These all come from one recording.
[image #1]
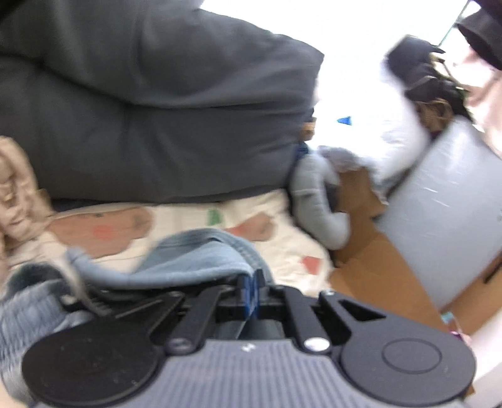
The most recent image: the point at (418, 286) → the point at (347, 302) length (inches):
29.6
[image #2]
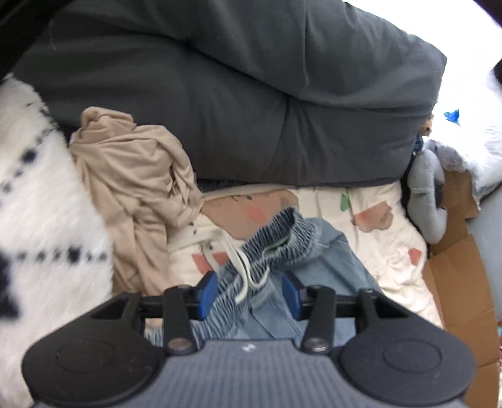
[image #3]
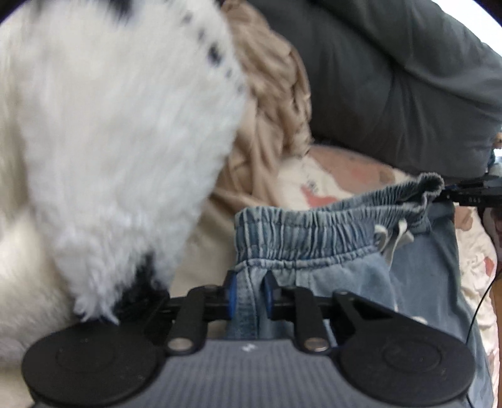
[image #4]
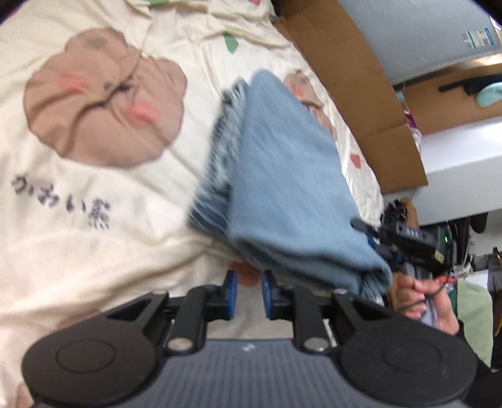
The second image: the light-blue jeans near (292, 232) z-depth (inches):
13.8
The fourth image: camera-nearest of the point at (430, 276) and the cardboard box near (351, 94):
point at (430, 276)
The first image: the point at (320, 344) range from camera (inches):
2.4
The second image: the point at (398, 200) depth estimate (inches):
22.9
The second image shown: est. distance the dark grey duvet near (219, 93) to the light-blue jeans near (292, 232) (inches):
9.1
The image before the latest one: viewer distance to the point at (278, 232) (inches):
6.1
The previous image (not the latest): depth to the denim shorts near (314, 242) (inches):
6.2
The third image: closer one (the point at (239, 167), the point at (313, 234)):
point at (313, 234)
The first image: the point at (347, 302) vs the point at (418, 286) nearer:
point at (347, 302)
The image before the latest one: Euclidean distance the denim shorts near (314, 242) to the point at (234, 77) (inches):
4.8
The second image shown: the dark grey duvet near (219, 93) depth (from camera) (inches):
11.3
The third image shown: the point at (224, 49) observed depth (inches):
4.4
